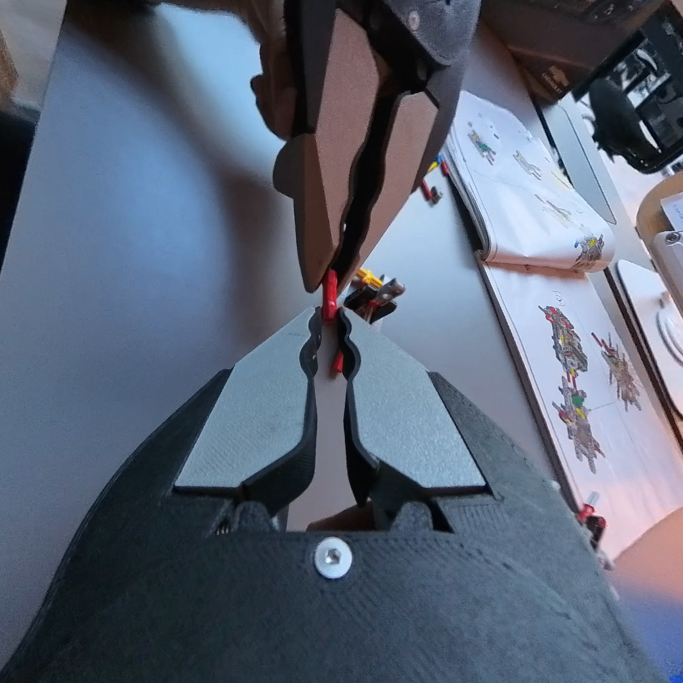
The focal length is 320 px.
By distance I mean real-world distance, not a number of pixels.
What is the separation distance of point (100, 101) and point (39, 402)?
18.1 cm

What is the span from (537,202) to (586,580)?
419mm

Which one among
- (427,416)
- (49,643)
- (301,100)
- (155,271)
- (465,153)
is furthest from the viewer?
(465,153)

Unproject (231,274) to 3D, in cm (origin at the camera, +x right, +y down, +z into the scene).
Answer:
(-6.7, -4.1, 18.9)

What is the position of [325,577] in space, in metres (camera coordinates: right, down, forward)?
(-0.003, 0.036, 0.048)

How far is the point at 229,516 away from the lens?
60mm

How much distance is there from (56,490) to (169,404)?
51mm

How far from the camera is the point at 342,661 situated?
0.132ft

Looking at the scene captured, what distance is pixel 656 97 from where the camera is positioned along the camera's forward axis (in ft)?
6.219

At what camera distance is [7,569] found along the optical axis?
4.34 inches

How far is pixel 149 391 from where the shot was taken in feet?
0.489

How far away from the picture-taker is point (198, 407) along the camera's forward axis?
0.081 metres

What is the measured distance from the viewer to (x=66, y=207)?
15.8 cm

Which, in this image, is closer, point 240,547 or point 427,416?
point 240,547

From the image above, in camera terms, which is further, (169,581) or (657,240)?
(657,240)

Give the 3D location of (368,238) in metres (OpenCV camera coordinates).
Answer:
(0.012, -0.049, 0.149)

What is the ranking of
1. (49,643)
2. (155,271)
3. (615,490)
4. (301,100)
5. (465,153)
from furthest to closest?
1. (465,153)
2. (615,490)
3. (155,271)
4. (301,100)
5. (49,643)

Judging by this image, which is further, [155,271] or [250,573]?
[155,271]

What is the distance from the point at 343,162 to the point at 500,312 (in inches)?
8.75

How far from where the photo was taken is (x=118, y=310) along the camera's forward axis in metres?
0.154

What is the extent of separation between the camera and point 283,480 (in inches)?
2.69

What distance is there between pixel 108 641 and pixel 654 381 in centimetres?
53.8

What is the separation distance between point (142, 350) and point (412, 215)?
241 mm
